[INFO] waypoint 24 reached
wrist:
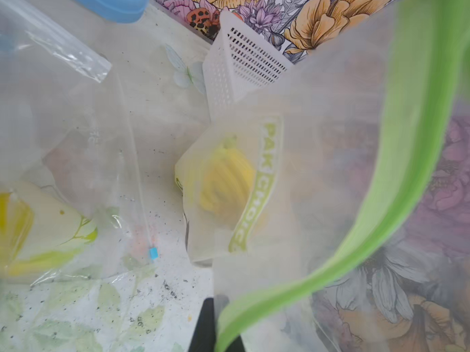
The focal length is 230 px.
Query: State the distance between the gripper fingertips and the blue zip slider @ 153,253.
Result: The Euclidean distance from the gripper fingertips to the blue zip slider @ 153,253 is 248 mm.
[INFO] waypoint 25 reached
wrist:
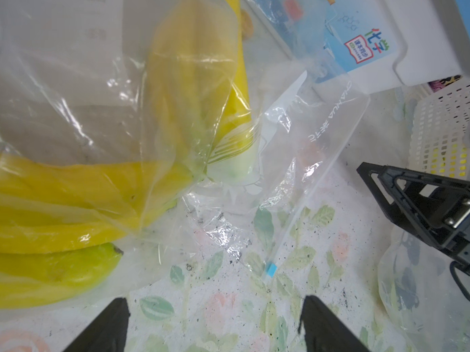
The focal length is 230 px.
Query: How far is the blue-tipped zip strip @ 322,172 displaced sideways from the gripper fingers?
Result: The left/right displacement of the blue-tipped zip strip @ 322,172 relative to the tool tip is 156 mm to the right.
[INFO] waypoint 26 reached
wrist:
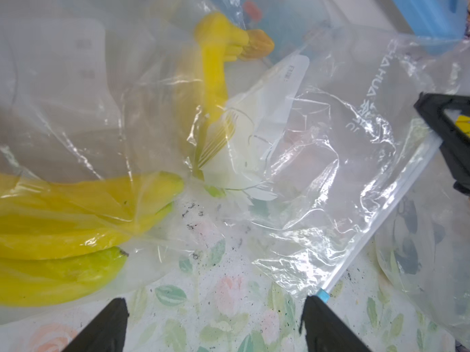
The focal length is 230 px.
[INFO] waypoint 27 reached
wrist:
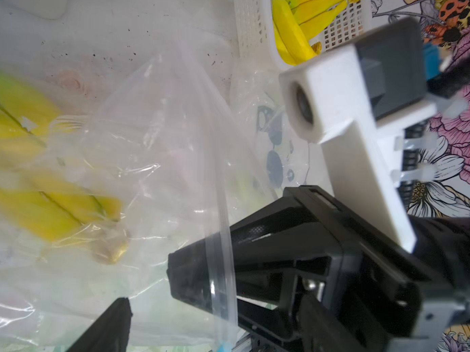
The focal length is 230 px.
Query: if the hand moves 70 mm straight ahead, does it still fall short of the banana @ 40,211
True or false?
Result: true
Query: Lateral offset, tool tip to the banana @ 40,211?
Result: Compared with the fingertips, the banana @ 40,211 sits off to the side by 192 mm to the left.
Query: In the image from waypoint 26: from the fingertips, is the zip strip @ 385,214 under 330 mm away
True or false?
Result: true
